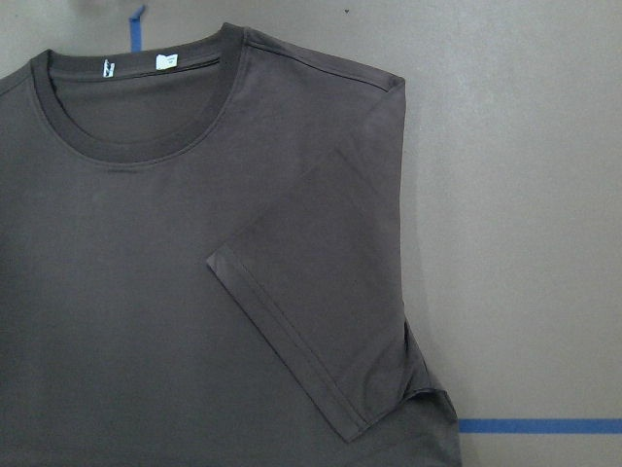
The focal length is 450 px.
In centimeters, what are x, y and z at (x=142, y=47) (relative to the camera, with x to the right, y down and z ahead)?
(-14.9, -16.2, 39.4)

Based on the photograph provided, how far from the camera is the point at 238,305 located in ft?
1.159

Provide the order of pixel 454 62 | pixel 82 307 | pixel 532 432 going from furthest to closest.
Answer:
pixel 82 307 > pixel 454 62 > pixel 532 432

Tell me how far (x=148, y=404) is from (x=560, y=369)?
1.013 ft

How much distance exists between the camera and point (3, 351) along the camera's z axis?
38.2 centimetres

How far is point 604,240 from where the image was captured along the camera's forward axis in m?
0.316

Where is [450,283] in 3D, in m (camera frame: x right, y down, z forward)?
(0.102, 0.038, 0.331)

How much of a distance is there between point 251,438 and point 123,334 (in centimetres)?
13.2

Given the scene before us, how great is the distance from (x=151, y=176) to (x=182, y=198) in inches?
1.37

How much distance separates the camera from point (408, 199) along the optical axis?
0.342 m

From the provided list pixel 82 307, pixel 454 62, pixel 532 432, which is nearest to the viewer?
pixel 532 432

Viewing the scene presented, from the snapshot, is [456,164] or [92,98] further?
[92,98]

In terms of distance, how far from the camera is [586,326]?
31.2 cm

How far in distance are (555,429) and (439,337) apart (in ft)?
0.319

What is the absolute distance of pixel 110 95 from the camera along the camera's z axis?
393 mm

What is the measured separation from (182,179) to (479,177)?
0.775ft

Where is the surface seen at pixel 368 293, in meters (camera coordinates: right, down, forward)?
(0.042, 0.045, 0.333)

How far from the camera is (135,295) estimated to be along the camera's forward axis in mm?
369

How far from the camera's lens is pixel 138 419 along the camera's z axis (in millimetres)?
356

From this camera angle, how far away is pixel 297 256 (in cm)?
34.9

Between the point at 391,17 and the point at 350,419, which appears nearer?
the point at 350,419

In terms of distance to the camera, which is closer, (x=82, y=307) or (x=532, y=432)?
(x=532, y=432)

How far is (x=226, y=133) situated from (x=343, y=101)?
0.099 m
